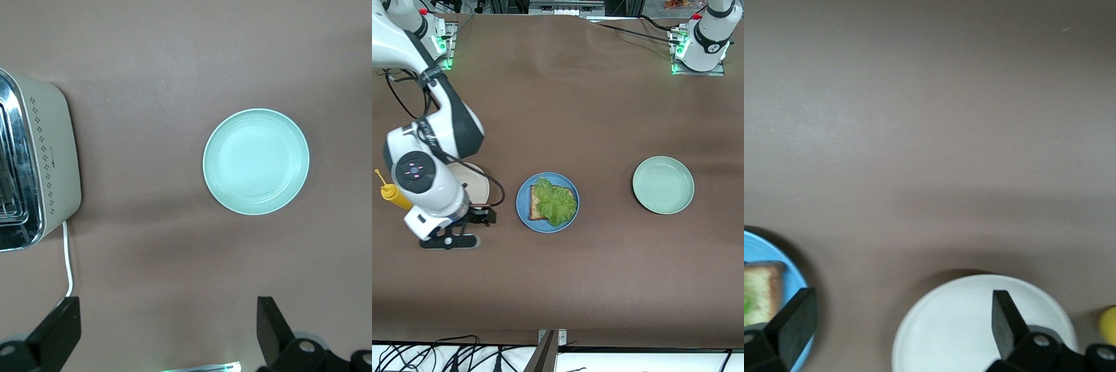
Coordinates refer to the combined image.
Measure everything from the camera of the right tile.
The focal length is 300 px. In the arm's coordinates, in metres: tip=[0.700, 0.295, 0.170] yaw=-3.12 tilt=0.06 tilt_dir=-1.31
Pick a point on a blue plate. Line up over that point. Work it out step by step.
Blue plate: at (793, 269)
Going straight down, the gripper lands at: (918, 231)
Offset right in the picture ≈ -0.129 m
Offset up in the picture ≈ -0.032 m
Picture right, in the arm's axes = (cos(yaw), sin(yaw)) = (cos(-3.12), sin(-3.12)) = (-1.000, -0.022)
Picture up, in the arm's axes = (-sin(yaw), cos(yaw)) = (0.022, -1.000)
Move = offset right * picture right + offset up * picture up = -0.129 * (-1.000, -0.022) + (-0.032) * (0.022, -1.000) = (0.128, 0.035) m
Goal = tip + move = (0.700, 0.295) + (0.128, 0.035) = (0.828, 0.330) m
Distance to move = sqrt(0.128^2 + 0.035^2) = 0.133 m
Lined up already (within 0.02 m)? 0.133 >= 0.02, so no
